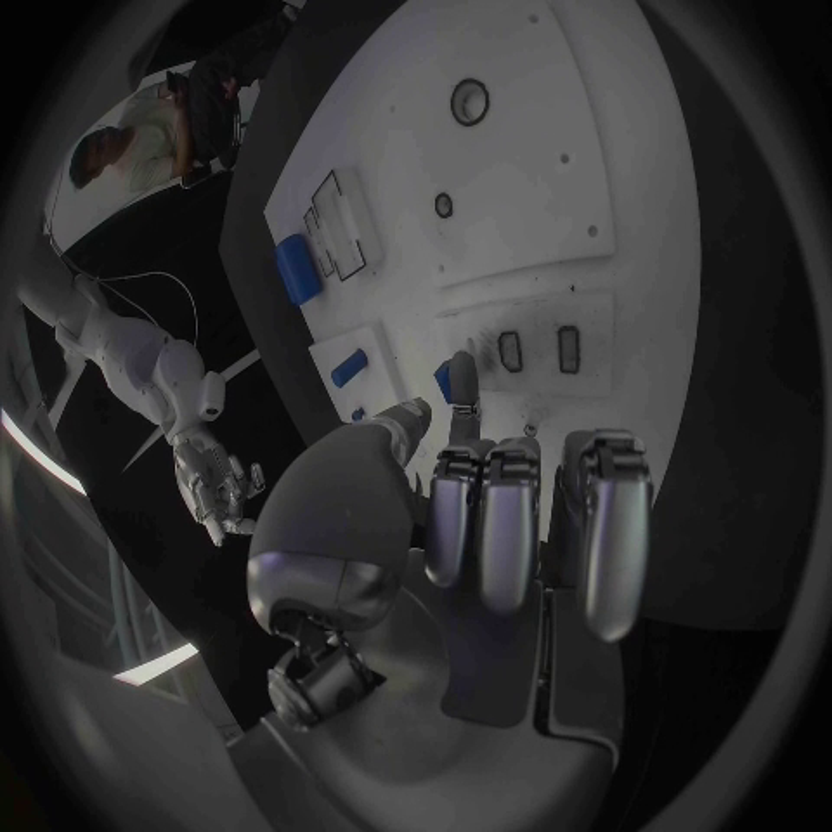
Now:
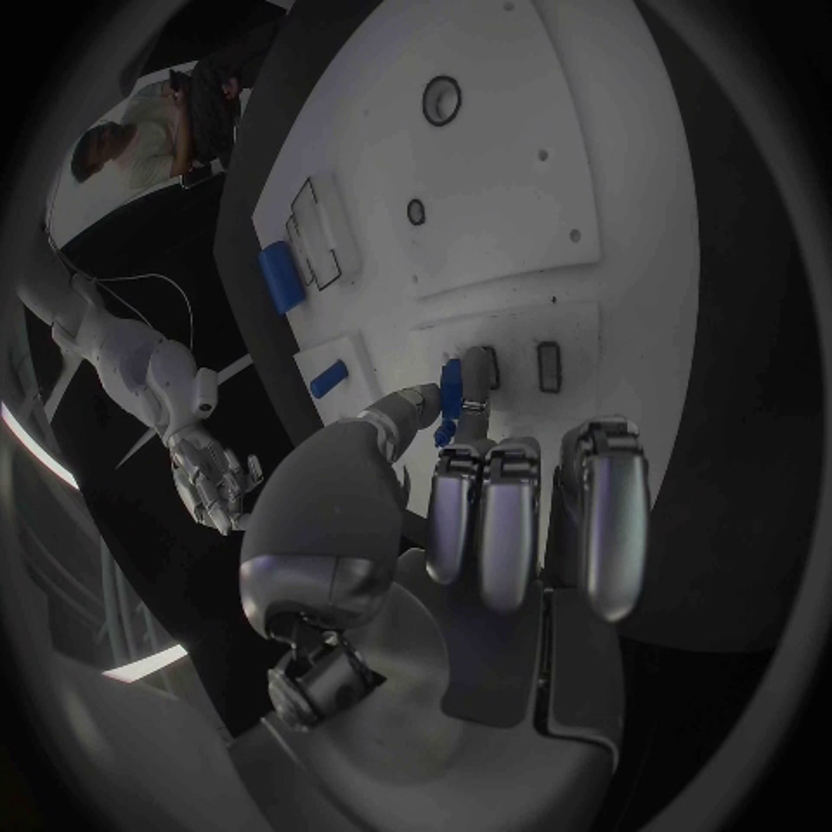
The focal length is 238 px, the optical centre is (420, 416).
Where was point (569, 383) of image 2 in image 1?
[587, 364]
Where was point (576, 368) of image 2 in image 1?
[593, 350]
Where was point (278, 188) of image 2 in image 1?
[294, 181]
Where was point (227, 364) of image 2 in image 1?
[235, 360]
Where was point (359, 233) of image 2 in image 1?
[382, 224]
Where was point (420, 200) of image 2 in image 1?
[448, 194]
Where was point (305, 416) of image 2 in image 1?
[318, 413]
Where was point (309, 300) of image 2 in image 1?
[326, 292]
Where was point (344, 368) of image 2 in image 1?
[364, 357]
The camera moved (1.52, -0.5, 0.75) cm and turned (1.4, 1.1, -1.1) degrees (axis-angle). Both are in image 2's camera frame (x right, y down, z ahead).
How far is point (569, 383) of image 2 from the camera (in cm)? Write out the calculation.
In image 1: (587, 364)
Lens distortion: too large to triangulate
Depth ≈ 11.0 cm
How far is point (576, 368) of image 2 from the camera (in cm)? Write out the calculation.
In image 1: (593, 350)
Lens distortion: too large to triangulate
Depth ≈ 10.3 cm
